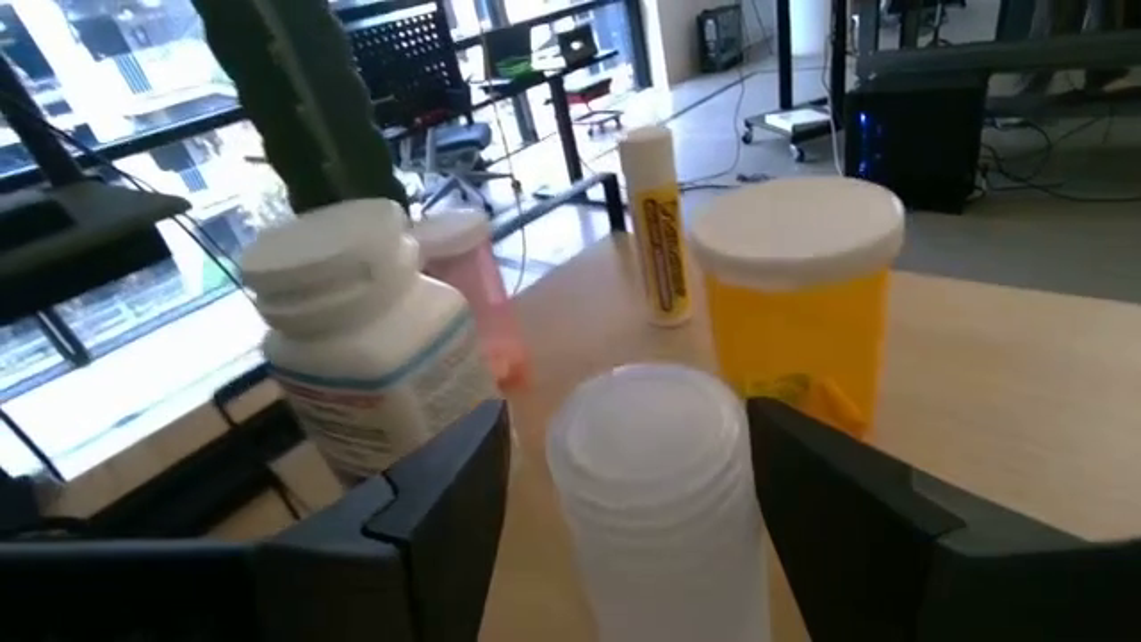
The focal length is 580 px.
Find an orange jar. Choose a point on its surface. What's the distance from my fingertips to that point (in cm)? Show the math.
Where the fingertips would meet: pixel (635, 420), depth ≈ 10.9 cm
Orange jar: pixel (797, 304), depth ≈ 11.8 cm
Forward = object depth - fingertip depth = 11.8 - 10.9 = 0.9 cm
Right of the fingertips ≈ 3.4 cm
Down from the fingertips ≈ -2.2 cm
Distance = √(forward² + right² + down²) = √(0.9² + 3.4² + (-2.2)²) = 4.1 cm
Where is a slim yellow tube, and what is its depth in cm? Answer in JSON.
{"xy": [655, 222], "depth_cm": 19.5}
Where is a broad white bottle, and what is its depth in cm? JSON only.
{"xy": [366, 339], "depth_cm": 12.6}
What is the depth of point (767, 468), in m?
0.096
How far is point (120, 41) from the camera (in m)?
2.671
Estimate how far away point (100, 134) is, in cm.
268.1
